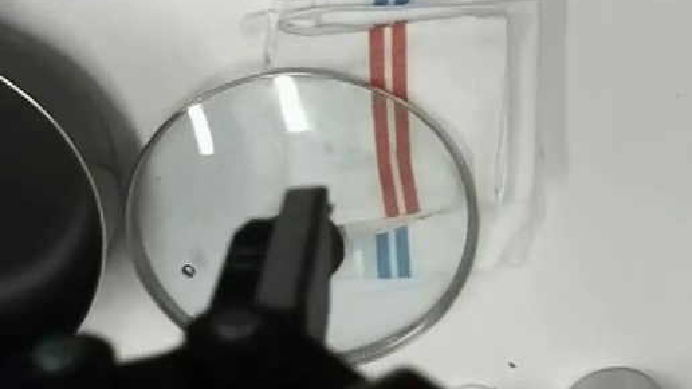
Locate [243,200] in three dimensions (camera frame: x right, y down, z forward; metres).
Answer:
(-0.073, 0.004, 0.717)

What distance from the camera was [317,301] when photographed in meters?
0.13

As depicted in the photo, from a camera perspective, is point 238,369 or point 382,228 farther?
point 382,228

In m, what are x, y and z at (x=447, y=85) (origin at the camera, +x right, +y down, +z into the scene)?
(0.068, -0.073, 0.646)

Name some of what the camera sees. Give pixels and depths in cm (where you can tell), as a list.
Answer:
- table [663, 97]: 69.6 cm
- glass lid [262, 165]
- striped towel [455, 63]: 63.8 cm

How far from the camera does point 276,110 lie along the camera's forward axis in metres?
0.66

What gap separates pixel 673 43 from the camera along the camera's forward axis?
2.233ft

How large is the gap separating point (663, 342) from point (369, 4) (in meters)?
0.36

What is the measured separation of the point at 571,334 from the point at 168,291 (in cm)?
31.1

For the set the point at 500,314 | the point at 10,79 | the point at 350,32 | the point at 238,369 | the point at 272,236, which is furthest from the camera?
the point at 500,314

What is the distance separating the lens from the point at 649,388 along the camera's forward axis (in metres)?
0.77

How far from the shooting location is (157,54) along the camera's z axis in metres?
0.68

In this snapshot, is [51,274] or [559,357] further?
[559,357]

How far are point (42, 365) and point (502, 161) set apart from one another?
57.7 centimetres

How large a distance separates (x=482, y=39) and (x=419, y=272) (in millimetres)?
194

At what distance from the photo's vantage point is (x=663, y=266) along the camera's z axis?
751 mm

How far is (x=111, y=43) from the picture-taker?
672mm

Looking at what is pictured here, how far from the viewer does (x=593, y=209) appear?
2.397 ft
